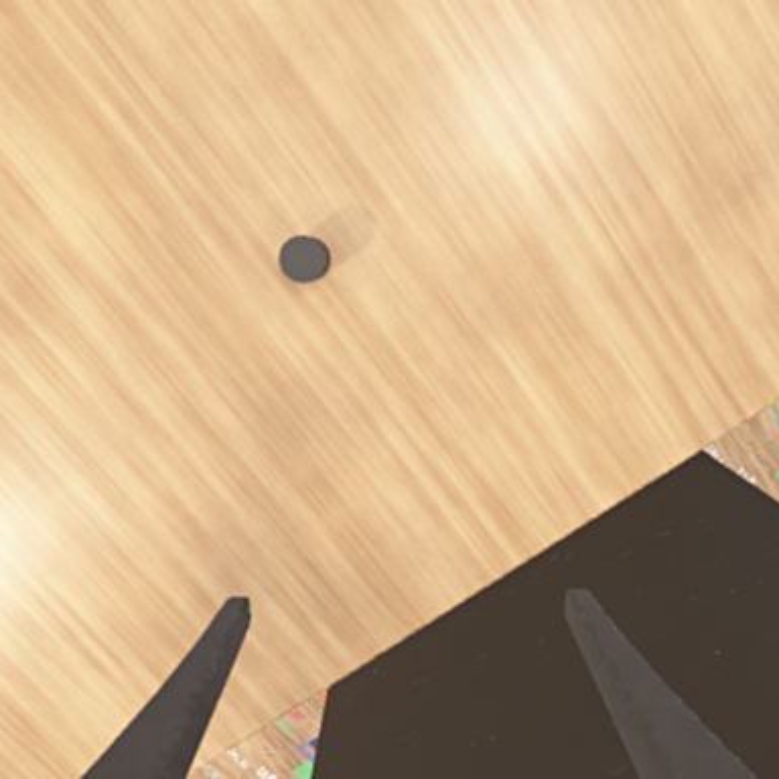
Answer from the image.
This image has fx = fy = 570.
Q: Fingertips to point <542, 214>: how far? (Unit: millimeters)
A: Approximately 157 millimeters
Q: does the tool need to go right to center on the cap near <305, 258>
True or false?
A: False
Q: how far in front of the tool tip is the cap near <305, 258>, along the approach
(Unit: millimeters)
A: Approximately 105 millimeters
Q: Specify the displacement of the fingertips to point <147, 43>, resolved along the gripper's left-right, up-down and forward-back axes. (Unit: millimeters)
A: Left by 92 millimeters, up by 145 millimeters, forward by 121 millimeters
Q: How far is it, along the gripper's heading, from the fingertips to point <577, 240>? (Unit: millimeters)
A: Approximately 119 millimeters
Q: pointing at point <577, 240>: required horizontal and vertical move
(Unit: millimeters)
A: Right by 66 millimeters, up by 78 millimeters
